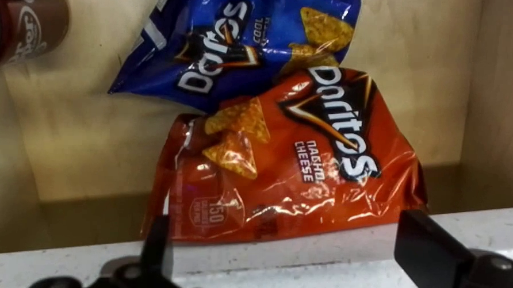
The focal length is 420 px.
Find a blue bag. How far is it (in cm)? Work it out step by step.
Pixel: (236, 31)
Endpoints: (134, 45), (348, 45)
Apparent span = 348 − 134 = 214 px
Actual span ≈ 13.4 cm
Depth = focal length × actual span / apparent span = 420 × 13.4 / 214 = 26.3 cm
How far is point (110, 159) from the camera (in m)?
0.336
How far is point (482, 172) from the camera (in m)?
0.294
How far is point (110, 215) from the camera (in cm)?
35.2
